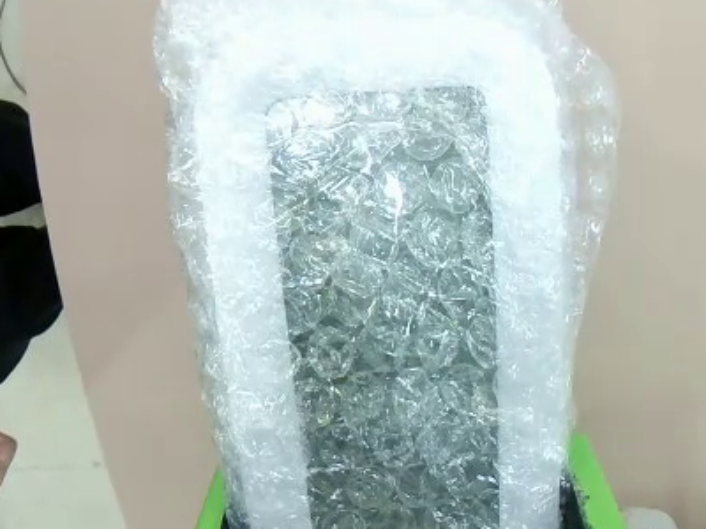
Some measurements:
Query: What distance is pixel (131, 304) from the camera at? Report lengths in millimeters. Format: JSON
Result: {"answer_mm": 355}
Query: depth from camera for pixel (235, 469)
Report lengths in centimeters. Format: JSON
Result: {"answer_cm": 11.3}
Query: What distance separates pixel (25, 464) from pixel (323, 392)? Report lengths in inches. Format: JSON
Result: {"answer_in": 62.2}
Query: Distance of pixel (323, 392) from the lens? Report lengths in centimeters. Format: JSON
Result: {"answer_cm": 11.0}
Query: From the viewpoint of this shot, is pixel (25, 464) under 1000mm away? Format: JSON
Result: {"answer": false}
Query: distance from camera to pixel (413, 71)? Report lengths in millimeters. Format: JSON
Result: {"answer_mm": 101}
